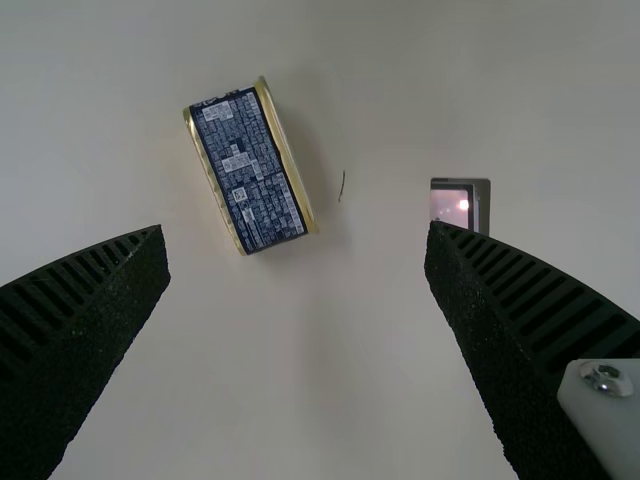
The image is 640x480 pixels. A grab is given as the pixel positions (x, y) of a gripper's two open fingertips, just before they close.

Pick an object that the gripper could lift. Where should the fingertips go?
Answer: [[196, 193], [303, 154]]

